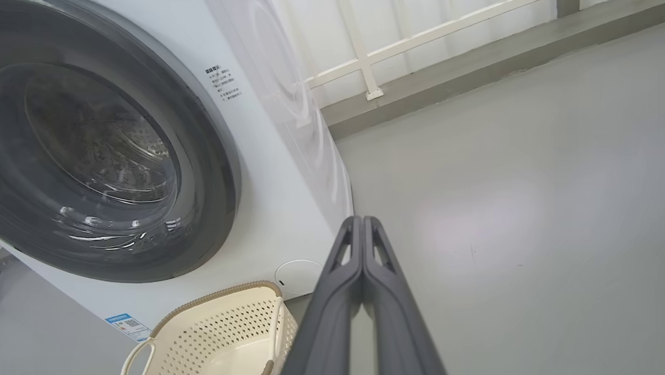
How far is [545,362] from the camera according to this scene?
0.392 meters

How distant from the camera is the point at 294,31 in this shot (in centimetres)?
105.2

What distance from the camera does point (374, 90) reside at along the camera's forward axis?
1.125 metres

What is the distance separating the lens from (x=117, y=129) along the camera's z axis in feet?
1.578

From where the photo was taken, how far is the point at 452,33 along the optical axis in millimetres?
1164

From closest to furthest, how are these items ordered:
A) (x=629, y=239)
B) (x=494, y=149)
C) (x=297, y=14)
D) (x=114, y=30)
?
(x=114, y=30)
(x=629, y=239)
(x=494, y=149)
(x=297, y=14)

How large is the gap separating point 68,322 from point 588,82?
68.85 inches

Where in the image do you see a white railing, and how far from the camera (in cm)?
(455,22), 103.6 cm

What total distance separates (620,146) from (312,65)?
0.941m

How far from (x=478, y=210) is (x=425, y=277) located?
199mm

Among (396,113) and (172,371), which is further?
(396,113)

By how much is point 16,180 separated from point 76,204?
88mm

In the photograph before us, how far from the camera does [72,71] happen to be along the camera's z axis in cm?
38.2

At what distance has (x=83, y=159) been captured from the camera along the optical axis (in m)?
0.532

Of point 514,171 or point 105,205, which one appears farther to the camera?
point 514,171

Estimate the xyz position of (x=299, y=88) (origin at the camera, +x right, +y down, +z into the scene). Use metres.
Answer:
(-0.068, -0.204, 0.629)

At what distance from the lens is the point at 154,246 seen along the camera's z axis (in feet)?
1.706

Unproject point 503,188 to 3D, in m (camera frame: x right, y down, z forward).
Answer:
(0.388, 0.002, 0.669)
